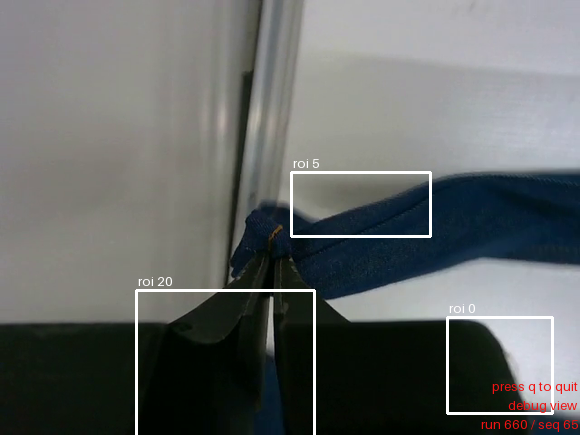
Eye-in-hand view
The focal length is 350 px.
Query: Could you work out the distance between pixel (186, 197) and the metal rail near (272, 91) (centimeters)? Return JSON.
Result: {"value_cm": 12.1}
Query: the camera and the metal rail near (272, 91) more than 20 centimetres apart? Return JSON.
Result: {"value": true}
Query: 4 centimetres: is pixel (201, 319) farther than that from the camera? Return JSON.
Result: {"value": true}
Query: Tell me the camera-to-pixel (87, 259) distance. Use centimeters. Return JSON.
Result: {"value_cm": 35.8}
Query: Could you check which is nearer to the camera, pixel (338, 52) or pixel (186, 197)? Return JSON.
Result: {"value": "pixel (338, 52)"}
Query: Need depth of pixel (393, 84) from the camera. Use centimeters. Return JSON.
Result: {"value_cm": 27.4}
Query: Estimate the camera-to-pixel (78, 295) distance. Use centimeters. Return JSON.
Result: {"value_cm": 36.9}
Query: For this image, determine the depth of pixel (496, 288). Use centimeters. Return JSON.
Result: {"value_cm": 28.0}
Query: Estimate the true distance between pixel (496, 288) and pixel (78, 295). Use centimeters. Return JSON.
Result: {"value_cm": 39.8}
